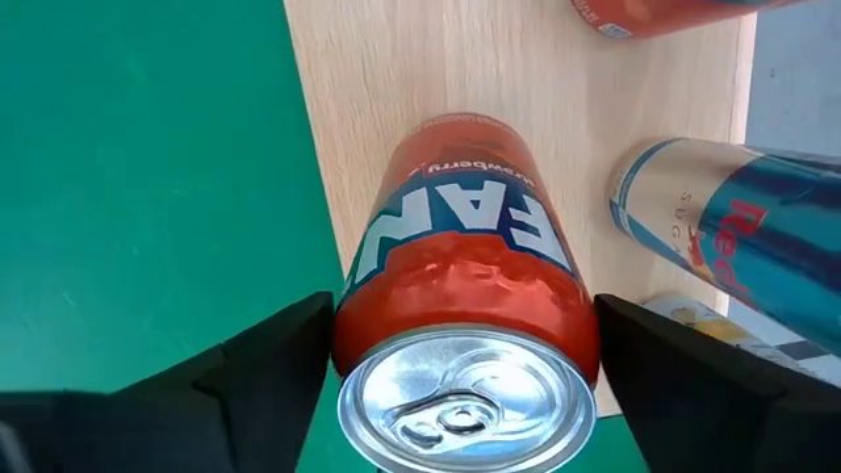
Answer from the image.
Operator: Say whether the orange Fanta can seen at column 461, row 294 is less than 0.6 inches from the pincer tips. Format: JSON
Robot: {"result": false}
